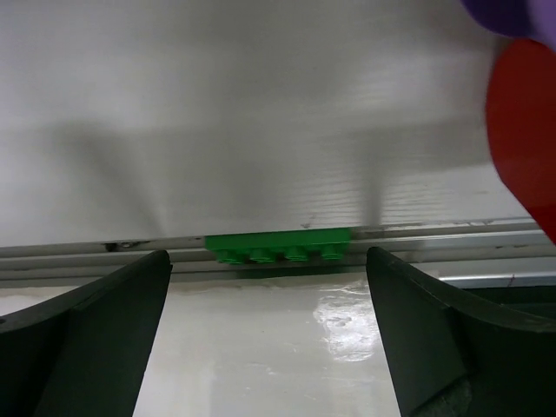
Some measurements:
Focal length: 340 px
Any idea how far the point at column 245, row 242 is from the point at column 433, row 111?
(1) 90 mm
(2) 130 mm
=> (1)
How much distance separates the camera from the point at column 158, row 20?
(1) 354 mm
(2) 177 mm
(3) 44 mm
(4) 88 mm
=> (4)
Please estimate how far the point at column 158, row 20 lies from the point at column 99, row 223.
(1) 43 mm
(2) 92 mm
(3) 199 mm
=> (2)
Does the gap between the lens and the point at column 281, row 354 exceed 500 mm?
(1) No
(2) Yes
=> (1)
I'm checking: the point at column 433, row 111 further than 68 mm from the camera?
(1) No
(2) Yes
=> (2)
